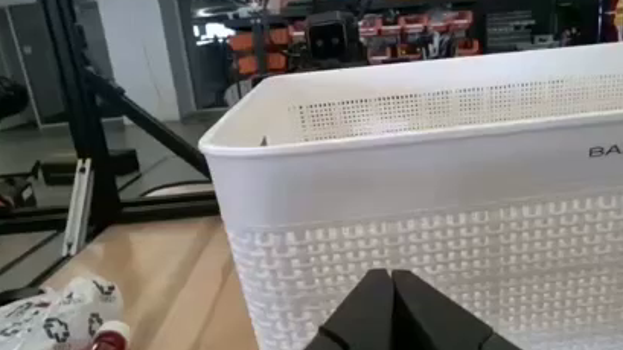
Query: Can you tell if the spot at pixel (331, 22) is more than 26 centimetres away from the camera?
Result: Yes.
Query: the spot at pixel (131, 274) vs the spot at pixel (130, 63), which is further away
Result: The spot at pixel (130, 63).
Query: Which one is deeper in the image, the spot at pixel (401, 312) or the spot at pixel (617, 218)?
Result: The spot at pixel (617, 218).
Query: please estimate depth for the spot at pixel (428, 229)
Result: 15.4 centimetres.
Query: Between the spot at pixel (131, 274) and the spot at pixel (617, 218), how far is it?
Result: 55.4 centimetres.
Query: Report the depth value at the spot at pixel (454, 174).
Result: 14.6 centimetres.
